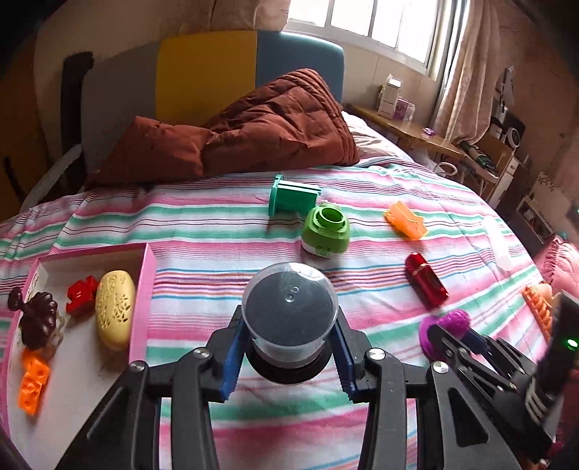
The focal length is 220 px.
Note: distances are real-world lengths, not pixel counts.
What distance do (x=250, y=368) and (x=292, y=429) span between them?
0.189 ft

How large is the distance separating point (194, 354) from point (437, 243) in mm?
352

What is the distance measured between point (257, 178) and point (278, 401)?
30.2cm

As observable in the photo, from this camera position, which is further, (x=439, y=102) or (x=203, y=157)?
(x=439, y=102)

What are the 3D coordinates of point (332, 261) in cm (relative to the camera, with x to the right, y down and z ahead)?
(4.9, 1.0, 24.0)

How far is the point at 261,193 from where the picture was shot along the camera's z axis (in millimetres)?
307

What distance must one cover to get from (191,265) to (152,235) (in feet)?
0.236

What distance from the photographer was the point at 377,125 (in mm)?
844

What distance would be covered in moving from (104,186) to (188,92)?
56.4 cm

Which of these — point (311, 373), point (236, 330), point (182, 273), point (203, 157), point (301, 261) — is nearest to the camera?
point (236, 330)

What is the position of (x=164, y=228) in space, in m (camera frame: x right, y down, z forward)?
(-0.146, -0.028, 0.234)

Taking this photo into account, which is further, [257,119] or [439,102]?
[439,102]

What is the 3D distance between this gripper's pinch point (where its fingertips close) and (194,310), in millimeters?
92

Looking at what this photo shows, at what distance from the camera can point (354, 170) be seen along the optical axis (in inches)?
15.76

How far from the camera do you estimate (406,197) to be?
14.16 inches

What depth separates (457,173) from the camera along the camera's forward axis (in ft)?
4.127

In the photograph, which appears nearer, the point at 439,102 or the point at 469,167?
the point at 439,102

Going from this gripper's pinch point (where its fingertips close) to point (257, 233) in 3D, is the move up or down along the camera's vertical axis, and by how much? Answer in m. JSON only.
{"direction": "up", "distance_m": 0.057}

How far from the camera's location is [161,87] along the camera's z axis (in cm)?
54.6

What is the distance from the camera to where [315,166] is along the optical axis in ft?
1.278

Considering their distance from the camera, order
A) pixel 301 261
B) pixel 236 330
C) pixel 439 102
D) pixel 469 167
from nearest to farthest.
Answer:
pixel 236 330 → pixel 301 261 → pixel 439 102 → pixel 469 167

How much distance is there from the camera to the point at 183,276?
19.5 cm

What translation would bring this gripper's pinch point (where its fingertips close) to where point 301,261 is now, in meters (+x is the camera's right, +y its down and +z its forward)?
(0.015, -0.025, 0.100)

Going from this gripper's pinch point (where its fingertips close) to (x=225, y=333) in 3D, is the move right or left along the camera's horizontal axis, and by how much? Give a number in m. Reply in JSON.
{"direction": "left", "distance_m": 0.026}

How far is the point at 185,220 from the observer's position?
24.8 centimetres

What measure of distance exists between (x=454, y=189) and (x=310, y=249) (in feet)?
1.715

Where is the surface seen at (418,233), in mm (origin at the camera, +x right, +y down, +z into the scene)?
(187, -27, 278)
